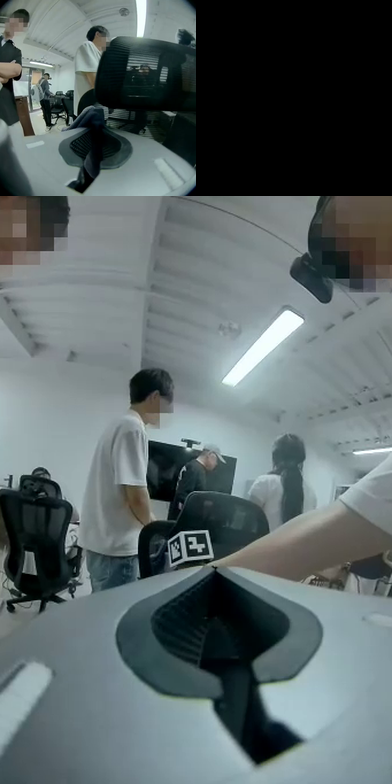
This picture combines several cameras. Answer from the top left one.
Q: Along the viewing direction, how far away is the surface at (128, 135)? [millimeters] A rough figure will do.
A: The camera is 64 millimeters from the surface at (128, 135).
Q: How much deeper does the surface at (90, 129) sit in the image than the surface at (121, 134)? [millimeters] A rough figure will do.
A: It's 24 millimeters farther away.
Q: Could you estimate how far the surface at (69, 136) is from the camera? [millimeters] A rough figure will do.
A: I'd say 58 millimeters.
